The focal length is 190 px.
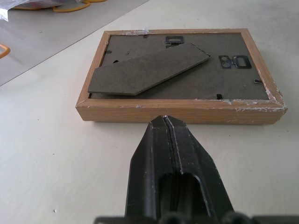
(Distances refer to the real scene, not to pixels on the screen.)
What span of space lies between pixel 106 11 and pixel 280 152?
358 mm

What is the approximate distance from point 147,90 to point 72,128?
88 millimetres

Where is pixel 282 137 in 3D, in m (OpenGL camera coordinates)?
(0.119, -0.022, -0.164)

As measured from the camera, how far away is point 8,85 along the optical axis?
0.242m

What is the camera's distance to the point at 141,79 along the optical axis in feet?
0.558

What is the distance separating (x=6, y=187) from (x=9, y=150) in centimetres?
4.0

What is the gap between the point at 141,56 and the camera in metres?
0.188

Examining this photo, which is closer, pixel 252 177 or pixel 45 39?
pixel 252 177

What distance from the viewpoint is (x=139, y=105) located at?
0.163 meters

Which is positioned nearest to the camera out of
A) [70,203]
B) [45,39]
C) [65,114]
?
[70,203]

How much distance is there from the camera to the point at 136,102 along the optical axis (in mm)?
166

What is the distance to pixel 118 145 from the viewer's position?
17.4 centimetres

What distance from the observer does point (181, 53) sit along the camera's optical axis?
0.654 feet

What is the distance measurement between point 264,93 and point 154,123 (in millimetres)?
134

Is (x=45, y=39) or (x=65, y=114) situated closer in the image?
(x=65, y=114)

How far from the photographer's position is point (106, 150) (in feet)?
0.561

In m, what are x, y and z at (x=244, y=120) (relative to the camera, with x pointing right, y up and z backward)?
(0.087, -0.008, -0.168)
